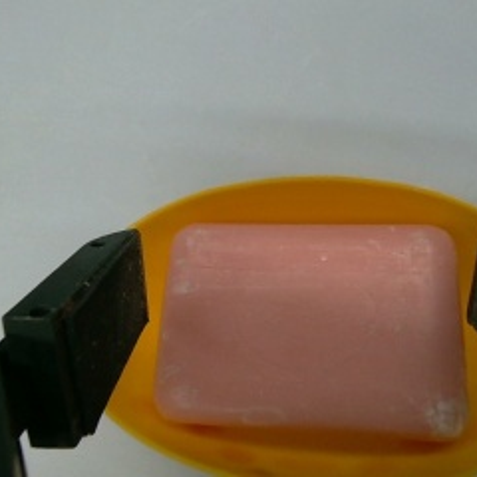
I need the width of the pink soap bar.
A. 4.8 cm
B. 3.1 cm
A
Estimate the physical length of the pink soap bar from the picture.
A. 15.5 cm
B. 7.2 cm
B
